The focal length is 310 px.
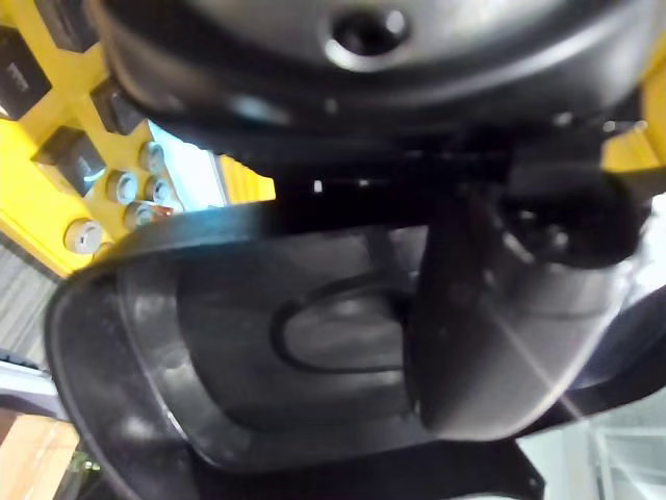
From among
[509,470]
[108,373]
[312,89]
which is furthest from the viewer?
[509,470]

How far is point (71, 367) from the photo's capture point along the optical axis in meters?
0.088

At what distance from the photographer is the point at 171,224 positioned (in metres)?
0.097

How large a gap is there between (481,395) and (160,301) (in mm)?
102

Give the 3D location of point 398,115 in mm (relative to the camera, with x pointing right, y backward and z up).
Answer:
(7, -46, 23)

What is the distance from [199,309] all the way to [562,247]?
108 millimetres

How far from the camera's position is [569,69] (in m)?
0.041

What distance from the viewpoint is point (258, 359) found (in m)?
0.117

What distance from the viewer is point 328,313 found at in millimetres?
103

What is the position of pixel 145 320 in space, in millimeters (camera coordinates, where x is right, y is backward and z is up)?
(-69, -107, -18)

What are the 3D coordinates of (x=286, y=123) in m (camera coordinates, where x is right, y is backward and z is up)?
(-0.009, -0.044, 0.021)

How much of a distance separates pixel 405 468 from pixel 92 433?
11.8 centimetres

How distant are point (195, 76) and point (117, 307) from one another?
9.2 centimetres

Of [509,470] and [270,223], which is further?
[509,470]

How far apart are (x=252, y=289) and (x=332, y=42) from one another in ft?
0.269

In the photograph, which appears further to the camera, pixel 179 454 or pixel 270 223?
pixel 179 454

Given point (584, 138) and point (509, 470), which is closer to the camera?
point (584, 138)

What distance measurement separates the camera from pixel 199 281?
0.107 metres

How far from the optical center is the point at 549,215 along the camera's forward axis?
0.155 feet

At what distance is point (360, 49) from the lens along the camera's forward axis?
0.127 feet

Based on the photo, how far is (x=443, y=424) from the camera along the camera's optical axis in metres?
0.076

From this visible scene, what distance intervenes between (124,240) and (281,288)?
2.02 inches

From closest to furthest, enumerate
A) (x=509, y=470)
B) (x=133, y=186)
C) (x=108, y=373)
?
(x=108, y=373), (x=509, y=470), (x=133, y=186)
